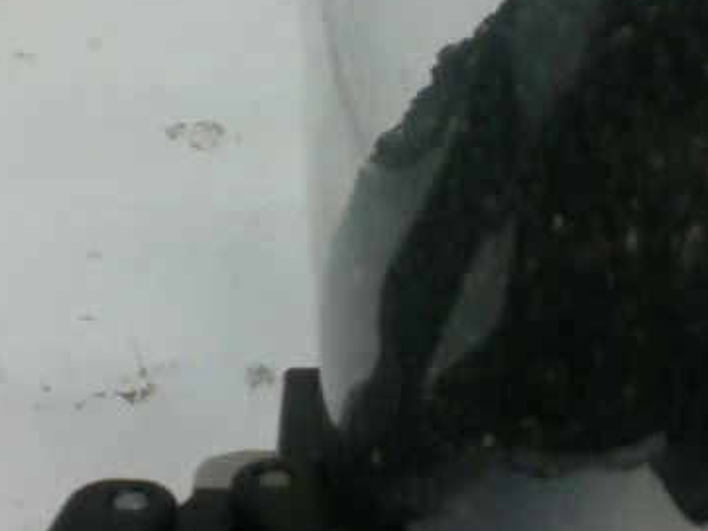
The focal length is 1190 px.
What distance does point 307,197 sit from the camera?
1.199 ft

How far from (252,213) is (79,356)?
6.8 cm

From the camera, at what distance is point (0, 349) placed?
1.139 ft

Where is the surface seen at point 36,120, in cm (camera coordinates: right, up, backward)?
(-10.8, 4.9, -40.1)

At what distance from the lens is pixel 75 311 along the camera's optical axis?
35.1cm

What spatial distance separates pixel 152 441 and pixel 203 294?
0.048 metres

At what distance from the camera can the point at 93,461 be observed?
32.1 cm

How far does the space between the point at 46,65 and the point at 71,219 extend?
7.4cm

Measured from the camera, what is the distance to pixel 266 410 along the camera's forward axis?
0.324 metres

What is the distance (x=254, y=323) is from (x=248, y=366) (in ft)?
0.048

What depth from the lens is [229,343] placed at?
13.32 inches

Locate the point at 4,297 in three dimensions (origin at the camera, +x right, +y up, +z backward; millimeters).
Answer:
(-106, -10, -358)

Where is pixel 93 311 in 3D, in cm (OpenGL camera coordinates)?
(-7.7, -1.4, -35.1)

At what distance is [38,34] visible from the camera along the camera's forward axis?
16.82 inches

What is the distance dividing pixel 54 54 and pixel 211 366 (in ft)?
0.494

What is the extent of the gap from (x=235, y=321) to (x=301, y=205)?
0.147 feet

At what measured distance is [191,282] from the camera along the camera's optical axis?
13.89 inches

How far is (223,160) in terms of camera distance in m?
0.380

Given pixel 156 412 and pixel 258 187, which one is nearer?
pixel 156 412
